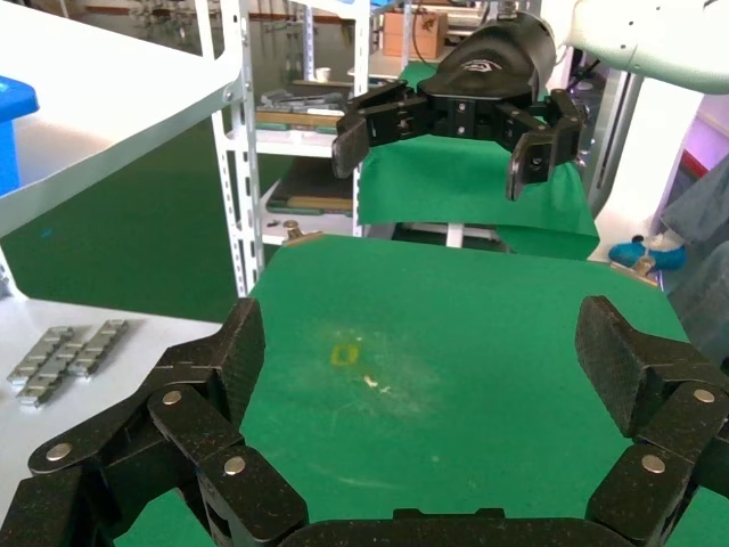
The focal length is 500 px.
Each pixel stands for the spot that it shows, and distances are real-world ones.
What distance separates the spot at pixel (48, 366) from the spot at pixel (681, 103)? 1.811 metres
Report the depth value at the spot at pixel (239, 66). 0.582 metres
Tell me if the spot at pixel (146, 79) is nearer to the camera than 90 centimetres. yep
